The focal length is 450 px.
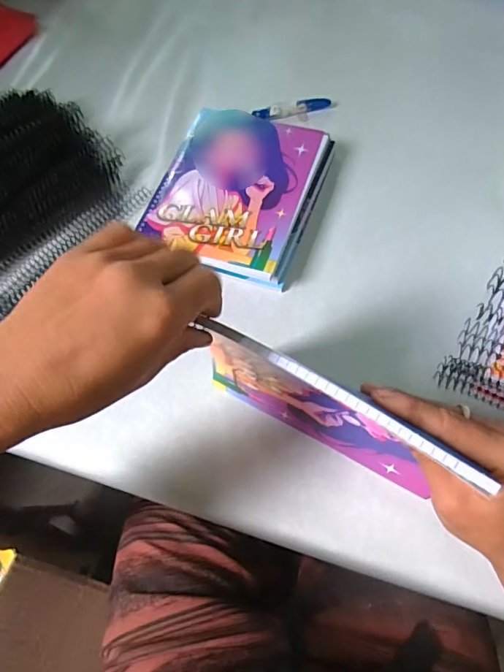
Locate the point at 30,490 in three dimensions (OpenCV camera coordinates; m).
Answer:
(-0.538, 0.375, 1.086)

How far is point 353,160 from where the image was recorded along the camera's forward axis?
52.2cm

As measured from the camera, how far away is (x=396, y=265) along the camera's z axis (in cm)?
45.8

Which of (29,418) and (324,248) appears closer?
(29,418)

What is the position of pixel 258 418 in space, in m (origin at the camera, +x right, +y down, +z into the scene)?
(0.005, 0.071, 0.385)

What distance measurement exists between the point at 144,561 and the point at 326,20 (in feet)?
2.49

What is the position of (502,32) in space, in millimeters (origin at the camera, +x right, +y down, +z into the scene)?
(341, -414, 610)

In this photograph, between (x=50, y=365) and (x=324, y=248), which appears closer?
(x=50, y=365)

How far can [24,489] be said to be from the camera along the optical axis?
107.5 centimetres

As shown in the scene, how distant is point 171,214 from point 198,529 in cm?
34.6

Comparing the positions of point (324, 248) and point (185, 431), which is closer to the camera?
point (185, 431)

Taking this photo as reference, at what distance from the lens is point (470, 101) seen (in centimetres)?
55.0

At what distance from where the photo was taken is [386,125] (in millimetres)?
549

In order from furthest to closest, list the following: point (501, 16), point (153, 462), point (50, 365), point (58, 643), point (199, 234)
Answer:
1. point (501, 16)
2. point (58, 643)
3. point (199, 234)
4. point (153, 462)
5. point (50, 365)

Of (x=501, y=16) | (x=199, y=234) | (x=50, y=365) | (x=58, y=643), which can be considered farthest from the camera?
(x=501, y=16)

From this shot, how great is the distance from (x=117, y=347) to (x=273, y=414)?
208 millimetres

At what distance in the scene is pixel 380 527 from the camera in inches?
13.50

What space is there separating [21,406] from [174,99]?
20.90 inches

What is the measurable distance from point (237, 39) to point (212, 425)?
1.851 feet

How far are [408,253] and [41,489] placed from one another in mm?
1045

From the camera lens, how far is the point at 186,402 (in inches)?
15.41

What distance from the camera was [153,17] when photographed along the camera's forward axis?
0.67 m

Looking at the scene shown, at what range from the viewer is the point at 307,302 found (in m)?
0.43
